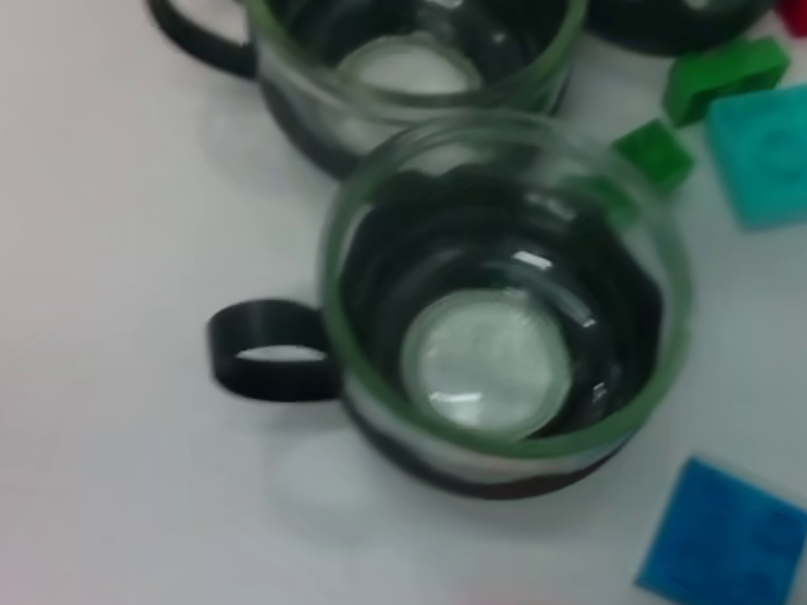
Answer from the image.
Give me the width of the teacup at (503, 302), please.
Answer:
I'd estimate 7.4 centimetres.
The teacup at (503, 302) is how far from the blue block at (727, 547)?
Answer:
Around 7.8 centimetres, point to point.
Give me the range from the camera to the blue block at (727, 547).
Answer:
Around 22.9 centimetres.
